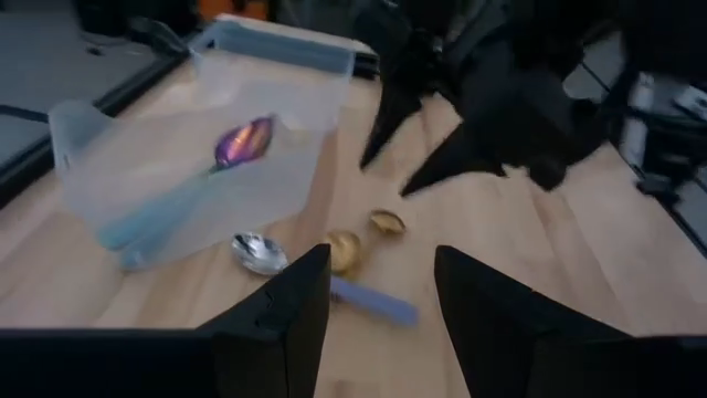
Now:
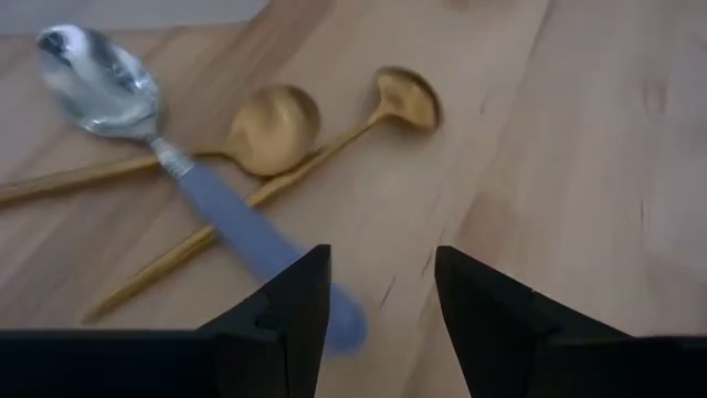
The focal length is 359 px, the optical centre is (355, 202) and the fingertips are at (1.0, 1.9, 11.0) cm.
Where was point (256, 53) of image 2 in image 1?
[311, 222]
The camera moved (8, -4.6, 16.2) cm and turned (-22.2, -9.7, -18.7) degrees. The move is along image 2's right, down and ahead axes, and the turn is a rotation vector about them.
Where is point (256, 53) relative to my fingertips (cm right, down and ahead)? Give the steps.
In image 1: (311, 222)
Lens distortion: small
Without the rotation = (311, 222) rotated by (22.2, 9.7, 18.7) degrees = (390, 75)
Parallax in x = 390 − 256 = 134 px
Pixels from centre = 390 − 355 = 35 px
Depth = (focal length × move right − pixels from centre × move ahead) / parallax = (359 × 8 − 35 × 16.2) / 134 = (2872 − 567) / 134 = 2305 / 134 = 17.2 cm
Right of the camera = (x − centre x) × depth / focal length = (256 − 355) × 17.2 / 359 = -4.7 cm
Down from the camera = (y − centre y) × depth / focal length = (53 − 202) × 17.2 / 359 = -7.1 cm
Offset = (right, down, depth) − fingertips = (-4.7, -7.1, 17.2) − (1.0, 1.9, 11.0) = (-5.7, -9.0, 6.2) cm
Between the fingers? no
